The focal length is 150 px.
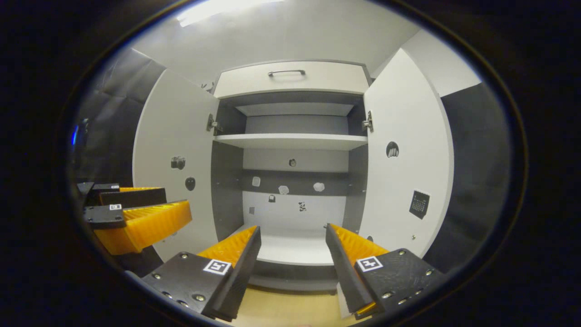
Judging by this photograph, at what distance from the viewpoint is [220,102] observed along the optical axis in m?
0.427

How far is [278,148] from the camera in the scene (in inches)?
26.74

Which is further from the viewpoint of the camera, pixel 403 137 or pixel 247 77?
pixel 247 77

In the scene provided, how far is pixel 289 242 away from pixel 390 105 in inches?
26.43

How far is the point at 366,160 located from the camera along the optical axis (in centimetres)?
41.8

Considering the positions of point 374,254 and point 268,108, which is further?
point 268,108

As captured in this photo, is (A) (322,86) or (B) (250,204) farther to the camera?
(B) (250,204)

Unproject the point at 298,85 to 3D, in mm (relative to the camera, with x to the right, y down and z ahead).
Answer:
(23, -275, 370)

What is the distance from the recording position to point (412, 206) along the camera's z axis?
0.535 feet

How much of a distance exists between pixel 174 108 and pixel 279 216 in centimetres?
68.3

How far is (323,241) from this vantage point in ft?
1.948

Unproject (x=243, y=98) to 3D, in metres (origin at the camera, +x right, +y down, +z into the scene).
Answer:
(-0.164, -0.265, 0.428)

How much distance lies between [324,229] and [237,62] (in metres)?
1.798

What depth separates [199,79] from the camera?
3.311 ft

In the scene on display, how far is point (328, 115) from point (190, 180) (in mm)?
640

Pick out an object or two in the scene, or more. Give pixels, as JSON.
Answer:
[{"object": "shoe cabinet", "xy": [290, 150]}]

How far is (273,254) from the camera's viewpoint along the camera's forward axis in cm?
48.0

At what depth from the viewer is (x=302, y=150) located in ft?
2.232
